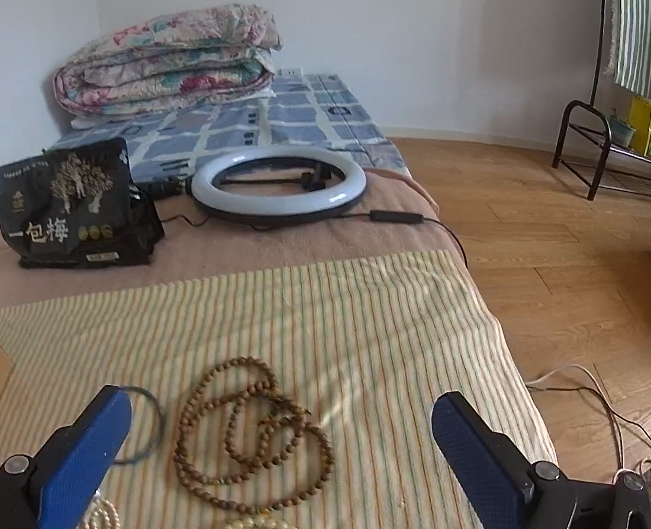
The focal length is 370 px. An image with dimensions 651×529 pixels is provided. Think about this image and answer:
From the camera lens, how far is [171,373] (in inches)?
10.79

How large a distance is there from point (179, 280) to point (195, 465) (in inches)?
8.42

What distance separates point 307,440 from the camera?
24.0cm

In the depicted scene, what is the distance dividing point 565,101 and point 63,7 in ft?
7.777

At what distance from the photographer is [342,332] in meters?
0.317

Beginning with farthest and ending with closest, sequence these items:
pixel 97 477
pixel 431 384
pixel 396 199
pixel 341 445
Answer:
pixel 396 199 > pixel 431 384 > pixel 341 445 > pixel 97 477

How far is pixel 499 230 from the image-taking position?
3.519 ft

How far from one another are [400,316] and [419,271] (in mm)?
70

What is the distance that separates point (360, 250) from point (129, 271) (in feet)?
0.898

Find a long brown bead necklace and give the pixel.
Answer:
(255, 435)

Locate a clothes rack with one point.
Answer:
(643, 68)

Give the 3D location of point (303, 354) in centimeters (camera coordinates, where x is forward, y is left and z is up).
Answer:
(29.9, 1.8, -7.6)

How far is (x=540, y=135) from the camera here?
1.672 meters

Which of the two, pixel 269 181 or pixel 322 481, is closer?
pixel 322 481

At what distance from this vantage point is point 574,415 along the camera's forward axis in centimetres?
57.4

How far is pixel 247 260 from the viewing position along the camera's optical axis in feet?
1.318

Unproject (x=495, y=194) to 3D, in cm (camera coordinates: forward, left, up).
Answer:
(125.6, -64.8, 26.4)

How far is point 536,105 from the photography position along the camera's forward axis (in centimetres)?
156.1

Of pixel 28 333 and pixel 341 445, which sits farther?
pixel 28 333
